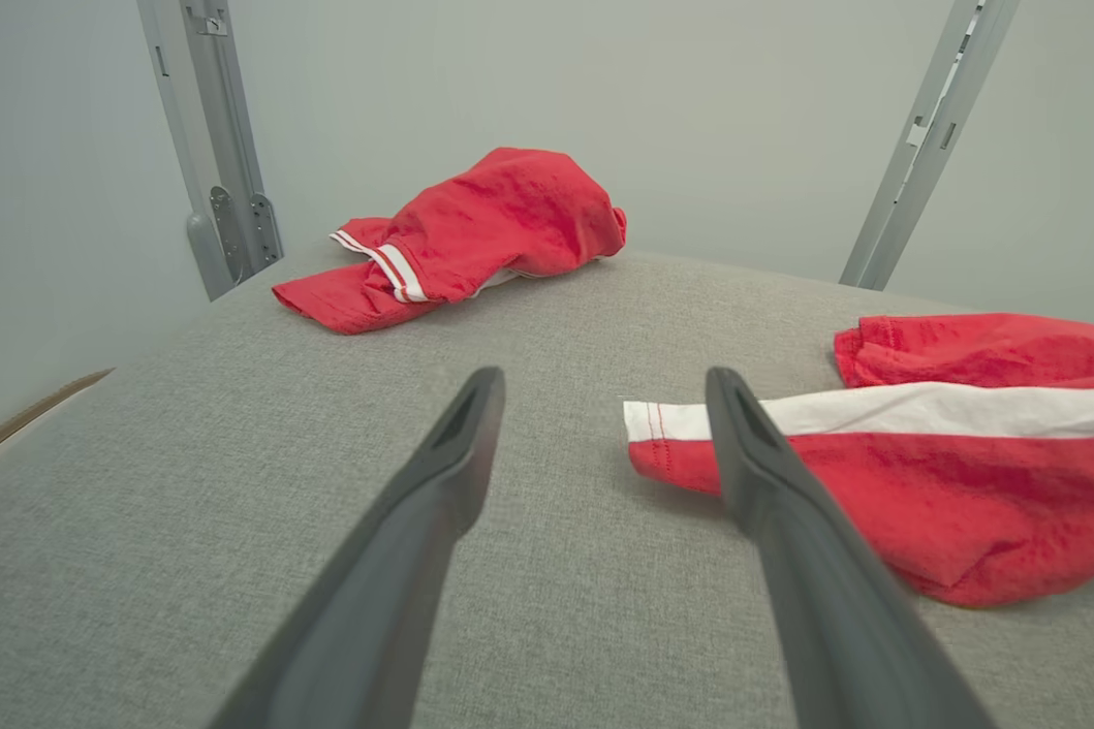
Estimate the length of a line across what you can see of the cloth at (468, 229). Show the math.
Physical size ~ 24.0 cm
Edges: (273, 289), (602, 189)
Apparent size = sqrt((602 - 273)**2 + (289 - 189)**2) = 344 px
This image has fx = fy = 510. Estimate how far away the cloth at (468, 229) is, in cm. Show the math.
Distance = focal length * physical size / apparent size = 510 * 24.0 / 344 = 35.6 cm
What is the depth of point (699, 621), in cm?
19.4
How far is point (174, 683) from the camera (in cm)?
16.2
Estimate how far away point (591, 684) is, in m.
0.176
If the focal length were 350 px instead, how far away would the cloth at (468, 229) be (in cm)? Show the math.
Distance = focal length * physical size / apparent size = 350 * 24.0 / 344 = 24.4 cm
